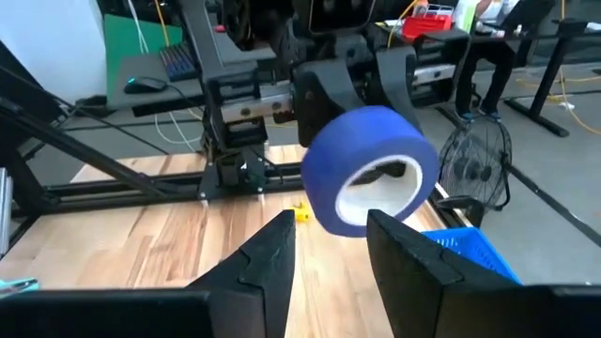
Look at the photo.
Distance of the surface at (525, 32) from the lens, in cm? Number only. 222.4
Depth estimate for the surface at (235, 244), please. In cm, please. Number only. 49.6
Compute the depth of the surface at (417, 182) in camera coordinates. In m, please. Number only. 0.142
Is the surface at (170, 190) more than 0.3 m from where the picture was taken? Yep
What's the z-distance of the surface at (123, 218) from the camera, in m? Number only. 0.555
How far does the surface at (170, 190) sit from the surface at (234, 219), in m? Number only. 0.147
